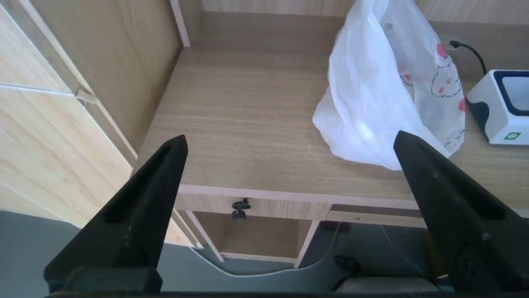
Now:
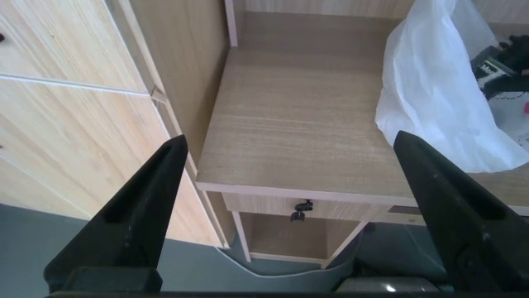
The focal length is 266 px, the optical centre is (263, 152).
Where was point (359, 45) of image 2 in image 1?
[312, 45]
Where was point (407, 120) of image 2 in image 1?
[338, 118]
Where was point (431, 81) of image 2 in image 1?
[360, 79]
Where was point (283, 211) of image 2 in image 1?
[226, 209]
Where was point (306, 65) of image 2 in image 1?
[255, 65]
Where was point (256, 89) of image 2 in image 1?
[202, 89]
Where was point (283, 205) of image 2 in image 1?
[223, 204]
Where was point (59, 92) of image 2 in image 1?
out of view
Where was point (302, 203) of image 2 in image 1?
[238, 201]
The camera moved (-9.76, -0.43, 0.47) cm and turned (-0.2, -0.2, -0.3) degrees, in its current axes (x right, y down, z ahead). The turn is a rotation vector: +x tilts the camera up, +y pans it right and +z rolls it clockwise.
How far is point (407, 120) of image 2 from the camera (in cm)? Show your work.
Same point in image 1: (338, 118)
Lens distortion: small
Without the rotation = (338, 118) rotated by (0.2, 0.2, 0.3) degrees = (339, 117)
Disparity in x = 339 - 407 = -68 px
Pixels from centre = 339 - 263 = 76 px
Depth = (focal length * move right - pixels from centre * move ahead) / disparity = (266 * (-9.76) - 76 * 0.47) / (-68) = (-2596.16 - 35.72) / (-68) = -2631.88 / (-68) = 38.7 cm
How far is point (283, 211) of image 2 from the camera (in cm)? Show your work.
Same point in image 1: (226, 209)
Lens distortion: small
Without the rotation = (226, 209) rotated by (0.2, 0.2, 0.3) degrees = (227, 208)
Disparity in x = 227 - 283 = -56 px
Pixels from centre = 227 - 263 = -36 px
Depth = (focal length * move right - pixels from centre * move ahead) / disparity = (266 * (-9.76) - (-36) * 0.47) / (-56) = (-2596.16 - (-16.92)) / (-56) = -2579.24 / (-56) = 46.1 cm
